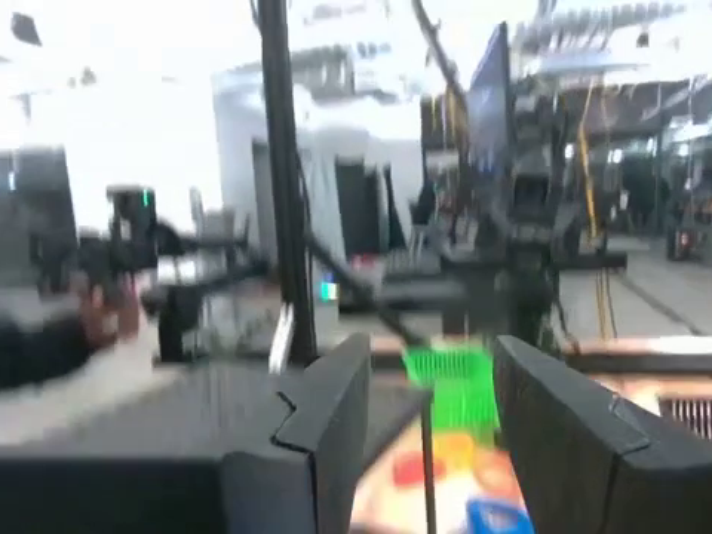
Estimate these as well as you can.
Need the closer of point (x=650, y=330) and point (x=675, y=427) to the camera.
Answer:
point (x=675, y=427)
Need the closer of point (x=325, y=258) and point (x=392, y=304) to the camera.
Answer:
point (x=325, y=258)
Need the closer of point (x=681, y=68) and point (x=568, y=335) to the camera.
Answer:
point (x=568, y=335)
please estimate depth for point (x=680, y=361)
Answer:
0.678 metres
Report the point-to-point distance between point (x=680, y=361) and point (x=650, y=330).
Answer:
3.092 metres
